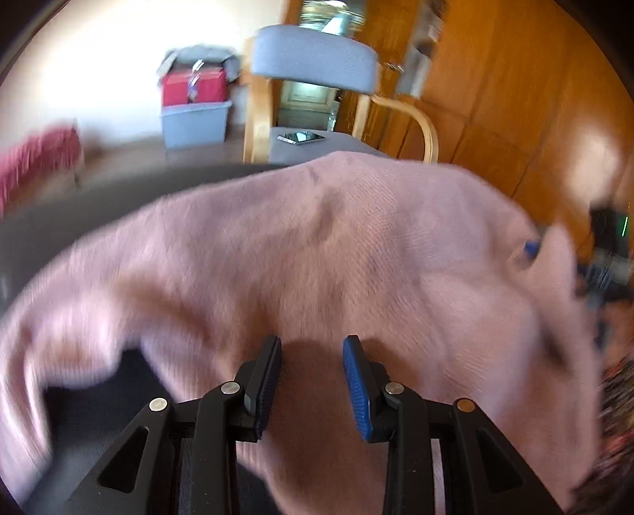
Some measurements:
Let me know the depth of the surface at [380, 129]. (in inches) 60.9 in
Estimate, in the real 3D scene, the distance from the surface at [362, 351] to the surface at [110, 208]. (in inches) 11.4 in
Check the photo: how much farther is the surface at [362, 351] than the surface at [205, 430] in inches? 1.7 in
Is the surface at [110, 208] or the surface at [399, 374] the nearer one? the surface at [399, 374]
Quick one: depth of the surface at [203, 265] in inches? 4.8 in
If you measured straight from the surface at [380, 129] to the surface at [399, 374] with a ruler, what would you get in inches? 75.3 in
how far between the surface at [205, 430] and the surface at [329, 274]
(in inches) 3.7 in
